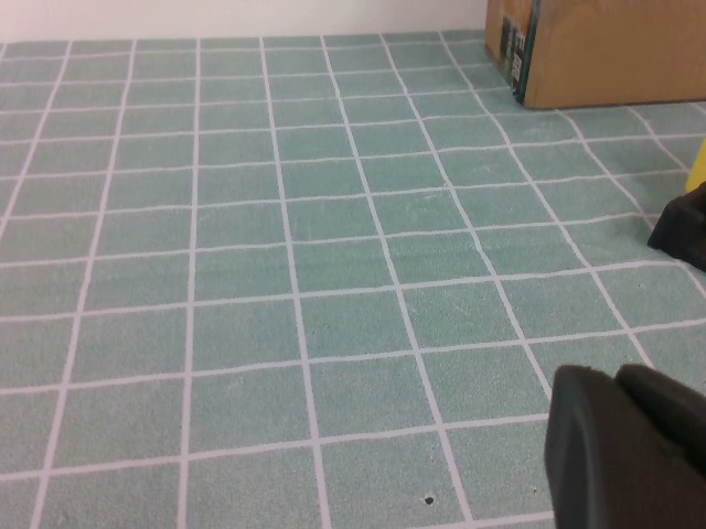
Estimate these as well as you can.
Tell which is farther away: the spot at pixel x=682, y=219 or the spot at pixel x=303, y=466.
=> the spot at pixel x=682, y=219
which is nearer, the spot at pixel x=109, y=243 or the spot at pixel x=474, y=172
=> the spot at pixel x=109, y=243
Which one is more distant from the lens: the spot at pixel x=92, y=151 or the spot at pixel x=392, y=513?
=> the spot at pixel x=92, y=151
